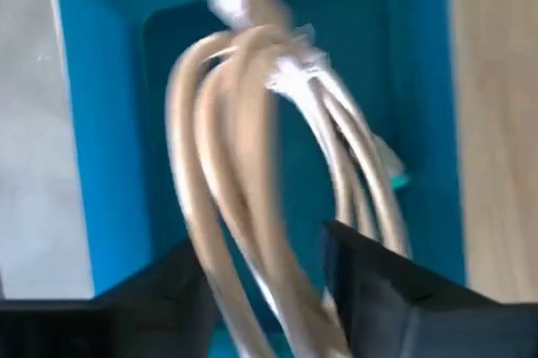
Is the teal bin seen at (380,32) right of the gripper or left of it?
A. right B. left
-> A
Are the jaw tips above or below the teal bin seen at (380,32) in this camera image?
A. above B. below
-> B
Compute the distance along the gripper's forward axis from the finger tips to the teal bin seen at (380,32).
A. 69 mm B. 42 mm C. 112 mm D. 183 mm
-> C
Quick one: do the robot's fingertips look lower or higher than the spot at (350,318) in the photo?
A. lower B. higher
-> B
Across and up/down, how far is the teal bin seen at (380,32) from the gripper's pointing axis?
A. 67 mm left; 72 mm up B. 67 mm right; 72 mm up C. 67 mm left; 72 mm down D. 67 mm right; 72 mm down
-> B
